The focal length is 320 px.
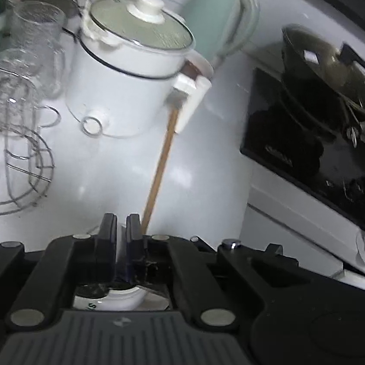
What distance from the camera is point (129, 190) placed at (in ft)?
1.533

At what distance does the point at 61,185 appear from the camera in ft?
1.378

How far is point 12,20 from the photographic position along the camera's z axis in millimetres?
377

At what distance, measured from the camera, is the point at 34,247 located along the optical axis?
35.1 cm

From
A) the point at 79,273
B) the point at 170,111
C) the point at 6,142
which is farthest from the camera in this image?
the point at 170,111

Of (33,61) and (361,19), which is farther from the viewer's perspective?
(361,19)

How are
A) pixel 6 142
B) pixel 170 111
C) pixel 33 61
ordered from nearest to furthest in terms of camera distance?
pixel 33 61 < pixel 6 142 < pixel 170 111

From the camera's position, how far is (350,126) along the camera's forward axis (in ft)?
1.501

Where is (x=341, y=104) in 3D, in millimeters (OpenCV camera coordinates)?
(303, -134, 544)

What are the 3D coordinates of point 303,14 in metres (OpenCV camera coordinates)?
(0.401, -0.504, 0.869)

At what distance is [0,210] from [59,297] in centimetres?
34.5

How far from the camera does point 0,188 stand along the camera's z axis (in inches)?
14.63

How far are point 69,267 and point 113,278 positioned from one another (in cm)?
1.9

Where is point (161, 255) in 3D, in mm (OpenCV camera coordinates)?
(-6, 24, 103)

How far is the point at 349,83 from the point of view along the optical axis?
2.377 feet

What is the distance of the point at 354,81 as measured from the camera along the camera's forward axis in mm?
726

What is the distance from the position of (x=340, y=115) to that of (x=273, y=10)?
56.2cm

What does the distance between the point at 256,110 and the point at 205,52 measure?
0.189 metres

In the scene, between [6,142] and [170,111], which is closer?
[6,142]

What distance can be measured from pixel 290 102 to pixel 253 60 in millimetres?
321

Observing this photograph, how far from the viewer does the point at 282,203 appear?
0.613m

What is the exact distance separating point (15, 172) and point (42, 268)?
1.214 ft

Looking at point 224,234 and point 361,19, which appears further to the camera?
point 361,19
